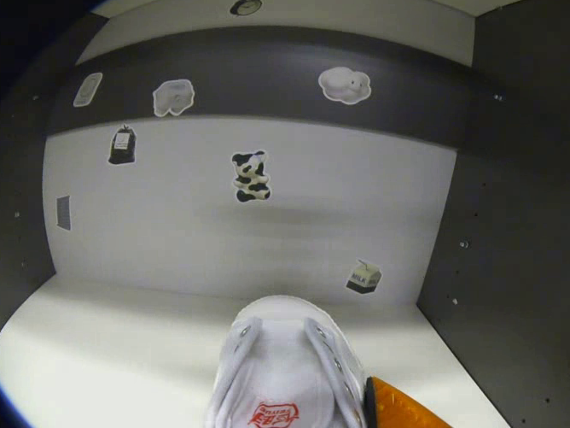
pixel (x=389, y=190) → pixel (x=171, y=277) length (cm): 25.7
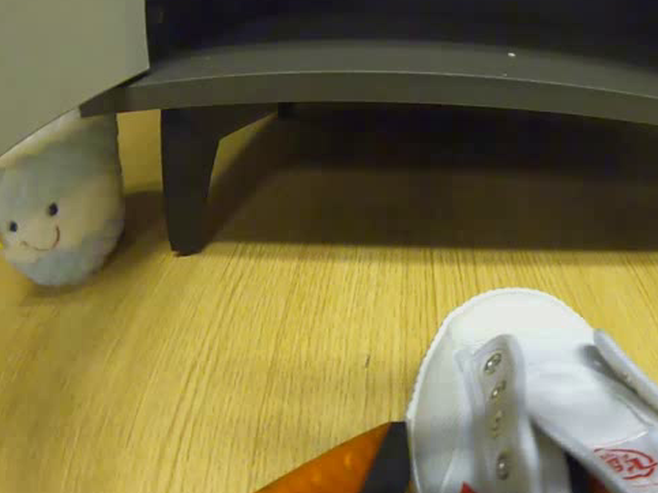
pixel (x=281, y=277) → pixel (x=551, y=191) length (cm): 21.3
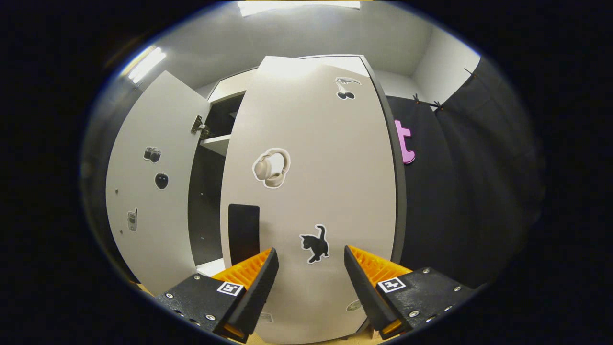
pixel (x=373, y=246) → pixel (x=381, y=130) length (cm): 22.8
